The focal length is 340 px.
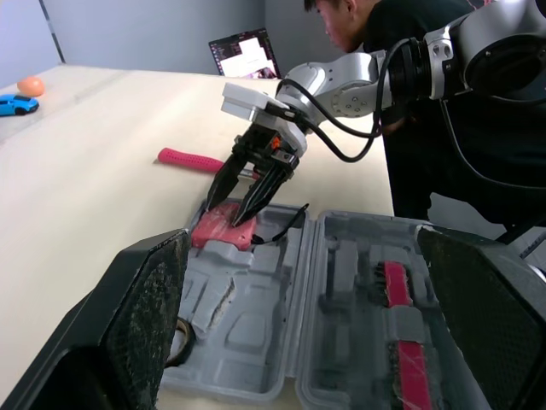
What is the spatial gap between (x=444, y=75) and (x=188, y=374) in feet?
1.08

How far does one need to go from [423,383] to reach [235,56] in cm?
118.3

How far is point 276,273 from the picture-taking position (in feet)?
0.98

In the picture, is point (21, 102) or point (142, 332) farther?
point (21, 102)

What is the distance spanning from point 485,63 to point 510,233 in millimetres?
805

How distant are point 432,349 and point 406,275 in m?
0.06

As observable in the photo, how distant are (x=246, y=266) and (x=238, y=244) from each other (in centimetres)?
2.6

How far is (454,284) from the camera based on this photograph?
3.29 inches

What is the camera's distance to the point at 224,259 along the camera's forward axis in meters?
0.31

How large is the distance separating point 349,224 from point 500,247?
0.875ft

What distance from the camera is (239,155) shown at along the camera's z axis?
1.120ft

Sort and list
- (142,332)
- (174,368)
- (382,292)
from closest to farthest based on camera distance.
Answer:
(142,332)
(174,368)
(382,292)

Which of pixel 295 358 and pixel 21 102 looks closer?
pixel 295 358

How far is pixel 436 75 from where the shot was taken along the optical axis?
0.30 m

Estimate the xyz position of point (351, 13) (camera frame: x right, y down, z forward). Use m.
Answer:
(0.192, -0.484, 0.822)

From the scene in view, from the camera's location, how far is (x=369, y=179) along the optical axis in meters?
0.43

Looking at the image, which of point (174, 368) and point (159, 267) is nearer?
point (159, 267)

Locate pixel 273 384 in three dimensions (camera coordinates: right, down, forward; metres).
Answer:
(-0.001, 0.116, 0.218)

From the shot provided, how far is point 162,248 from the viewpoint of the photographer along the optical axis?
7.8 centimetres

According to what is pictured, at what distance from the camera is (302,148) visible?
0.33 m

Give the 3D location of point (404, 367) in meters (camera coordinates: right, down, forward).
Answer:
(0.087, 0.107, 0.223)

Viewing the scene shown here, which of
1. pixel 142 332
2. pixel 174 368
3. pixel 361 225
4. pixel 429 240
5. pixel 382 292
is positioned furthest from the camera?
pixel 361 225

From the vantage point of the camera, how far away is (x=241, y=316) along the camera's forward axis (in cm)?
26.3
